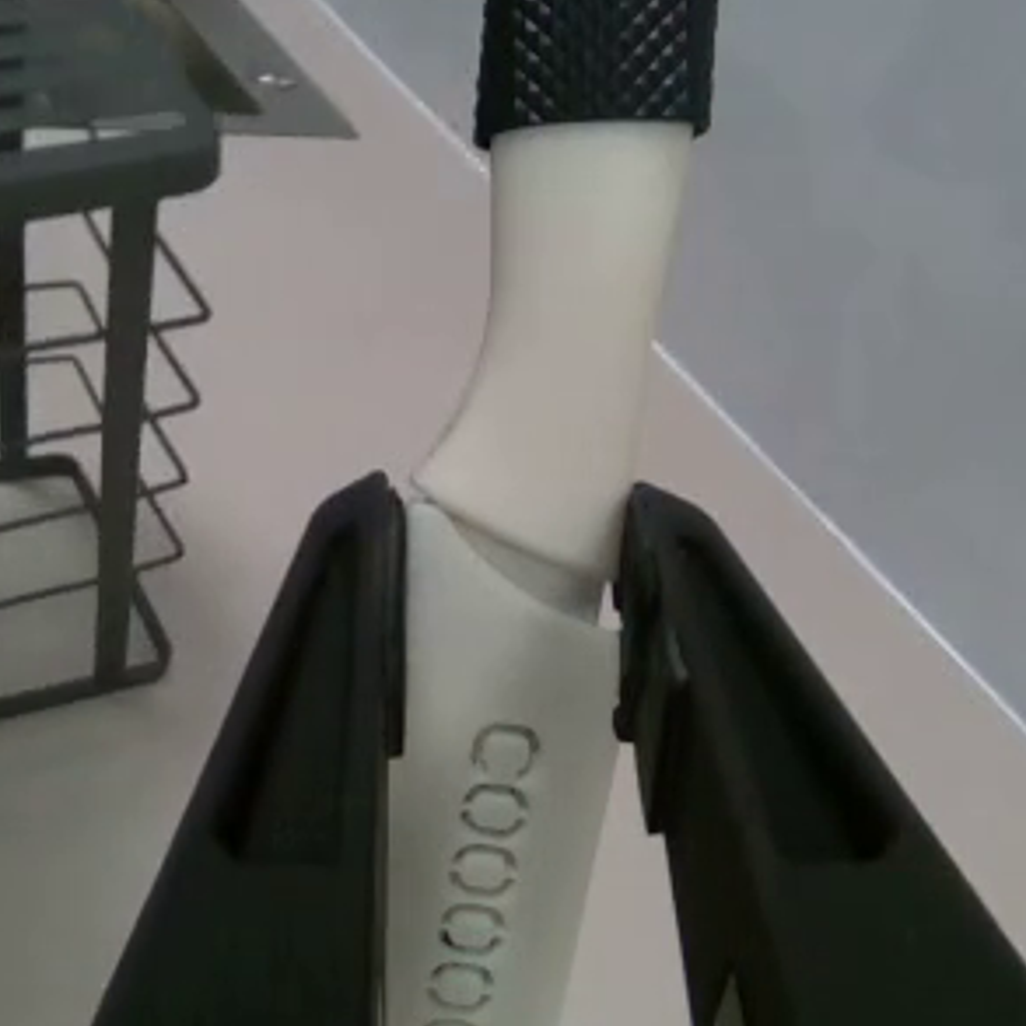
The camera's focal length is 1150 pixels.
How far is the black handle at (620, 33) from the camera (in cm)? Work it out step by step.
Real size ≈ 2.0 cm
Edges: (484, 33), (712, 33)
Size in the image = 712 - 484 = 228 px
Distance = focal length · real size / size in the image = 1150 · 2.0 / 228 = 10.1 cm
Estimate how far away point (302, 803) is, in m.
0.09
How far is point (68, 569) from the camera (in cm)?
43.8
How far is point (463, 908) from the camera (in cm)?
13.2
